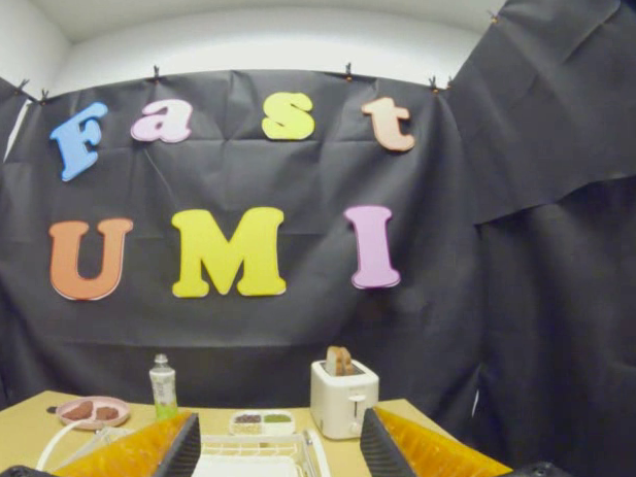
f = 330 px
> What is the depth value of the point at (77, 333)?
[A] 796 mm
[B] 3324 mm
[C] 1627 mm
[A]
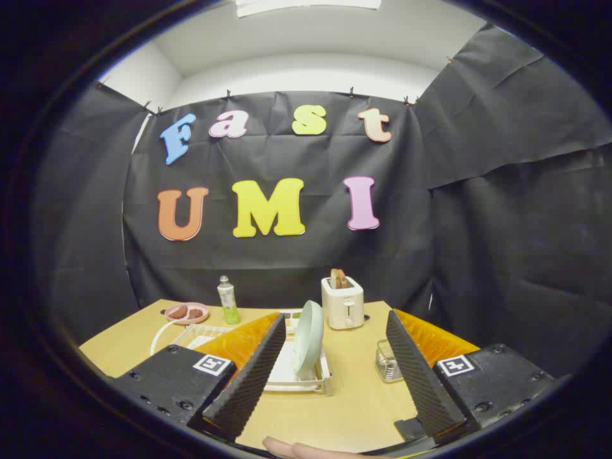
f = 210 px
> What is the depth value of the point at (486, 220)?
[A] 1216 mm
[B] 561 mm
[B]
